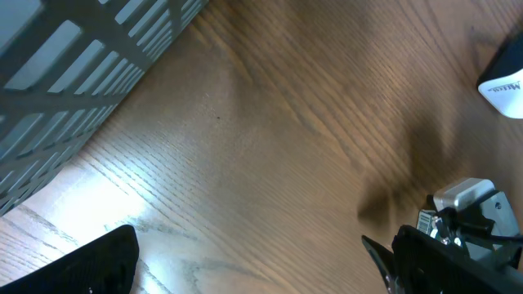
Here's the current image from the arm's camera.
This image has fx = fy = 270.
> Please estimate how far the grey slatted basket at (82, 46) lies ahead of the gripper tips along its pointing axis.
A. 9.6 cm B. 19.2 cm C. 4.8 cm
C
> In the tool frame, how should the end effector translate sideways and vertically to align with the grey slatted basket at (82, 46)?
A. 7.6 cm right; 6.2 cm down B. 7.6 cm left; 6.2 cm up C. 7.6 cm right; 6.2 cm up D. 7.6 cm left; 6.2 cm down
B
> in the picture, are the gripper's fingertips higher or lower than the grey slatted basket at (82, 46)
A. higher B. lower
B
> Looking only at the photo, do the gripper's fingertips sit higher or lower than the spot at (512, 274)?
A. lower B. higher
B
